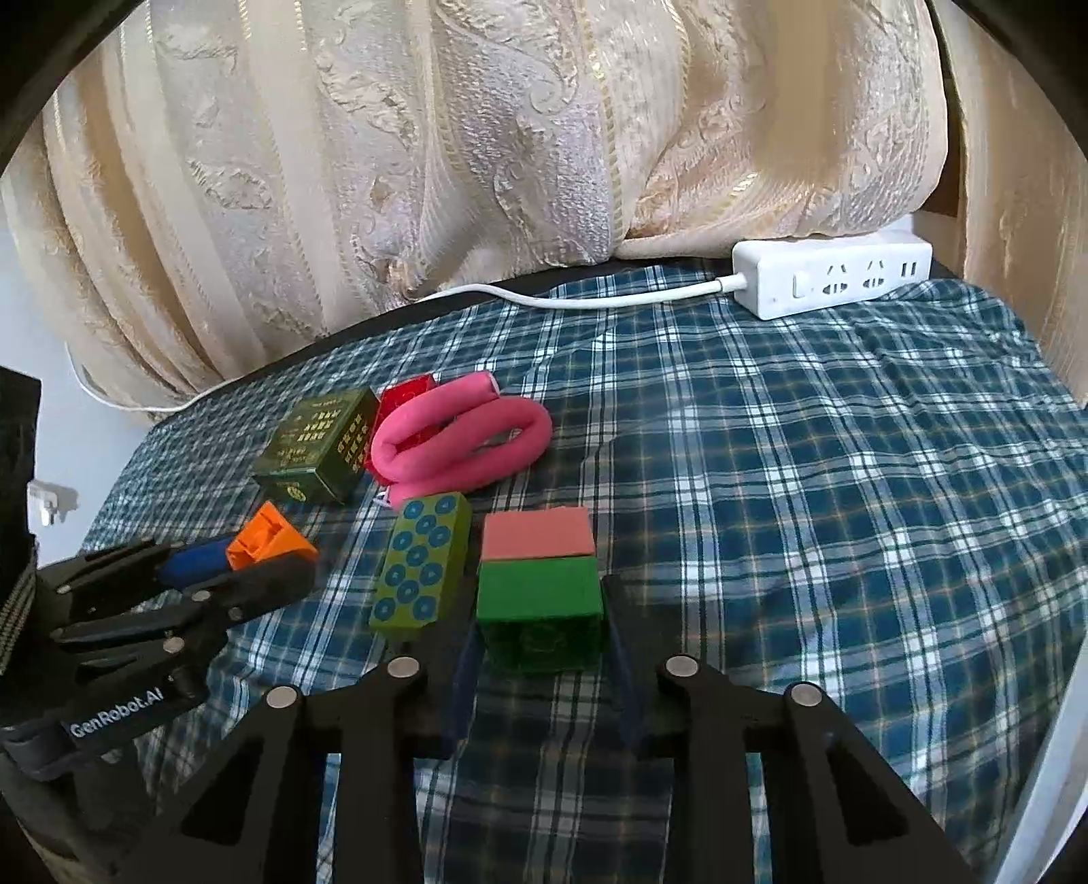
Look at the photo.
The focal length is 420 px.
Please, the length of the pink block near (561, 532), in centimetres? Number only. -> 3.1
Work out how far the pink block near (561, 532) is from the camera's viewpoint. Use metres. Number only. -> 0.120
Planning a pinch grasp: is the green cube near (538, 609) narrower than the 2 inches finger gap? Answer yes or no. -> Yes
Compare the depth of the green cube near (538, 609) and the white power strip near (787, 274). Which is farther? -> white power strip
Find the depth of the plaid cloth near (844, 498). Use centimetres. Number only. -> 13.1
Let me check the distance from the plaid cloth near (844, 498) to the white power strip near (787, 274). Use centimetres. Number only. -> 14.9
